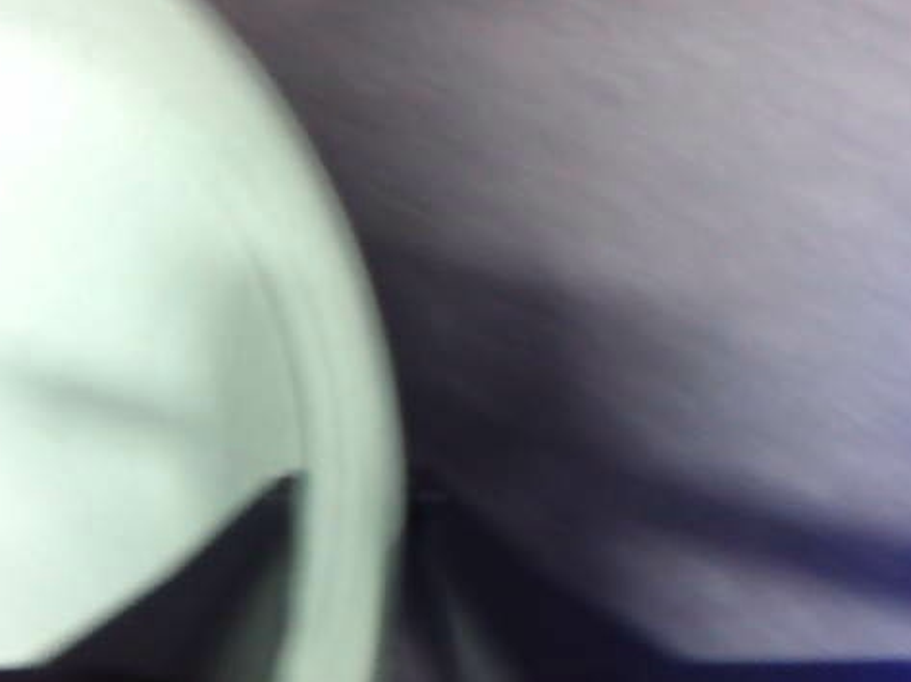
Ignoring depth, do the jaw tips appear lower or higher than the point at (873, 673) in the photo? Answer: higher
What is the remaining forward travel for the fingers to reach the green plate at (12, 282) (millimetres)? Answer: roughly 46 mm
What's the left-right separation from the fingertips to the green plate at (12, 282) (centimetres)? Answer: 6.6 cm to the left
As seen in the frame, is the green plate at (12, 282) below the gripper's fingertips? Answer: no
